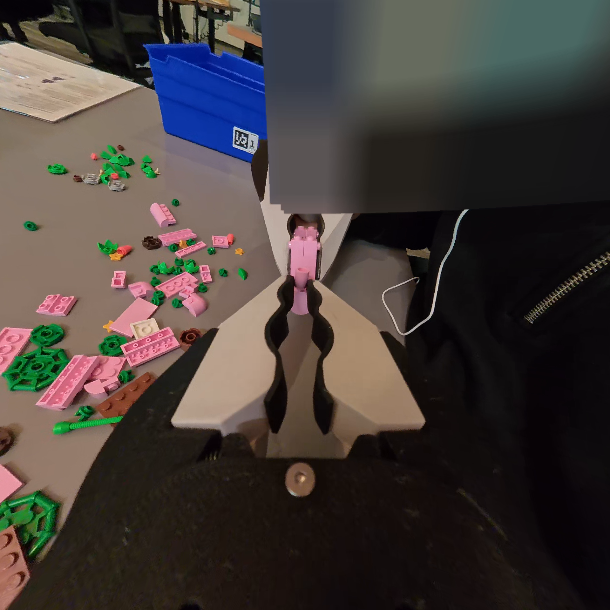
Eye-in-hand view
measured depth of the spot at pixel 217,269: 26cm.
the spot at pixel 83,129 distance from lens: 36cm.
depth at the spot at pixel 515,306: 19cm.
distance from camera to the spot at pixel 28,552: 11cm.
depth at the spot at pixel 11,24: 166cm.
